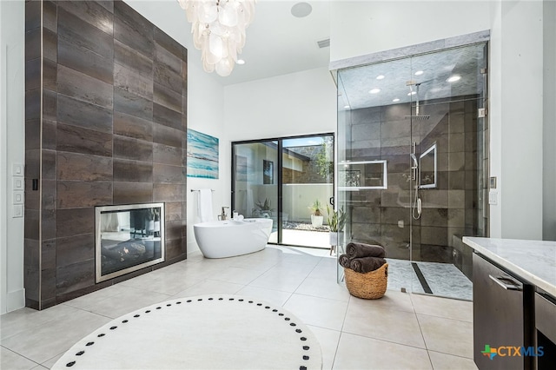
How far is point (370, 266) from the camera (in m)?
2.504
